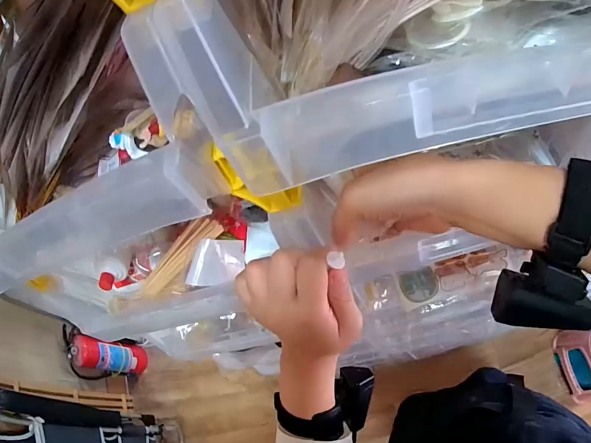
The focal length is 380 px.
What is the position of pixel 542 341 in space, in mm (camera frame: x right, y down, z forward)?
(841, 431, 1050)

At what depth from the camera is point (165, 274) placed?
35.4cm

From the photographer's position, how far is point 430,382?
4.130 ft

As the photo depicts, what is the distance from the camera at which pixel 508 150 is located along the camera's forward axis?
34.8cm

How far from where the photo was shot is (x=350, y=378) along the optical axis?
34.3 cm

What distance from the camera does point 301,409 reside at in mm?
300

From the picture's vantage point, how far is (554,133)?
0.32 m

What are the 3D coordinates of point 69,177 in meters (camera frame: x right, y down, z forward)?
(-0.191, -0.036, 0.268)

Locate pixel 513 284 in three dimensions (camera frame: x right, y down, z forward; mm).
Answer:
(126, 38, 190)

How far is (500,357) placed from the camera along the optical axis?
1.12 meters

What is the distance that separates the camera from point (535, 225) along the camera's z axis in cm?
18.3

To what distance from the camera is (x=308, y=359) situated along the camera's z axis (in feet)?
0.93
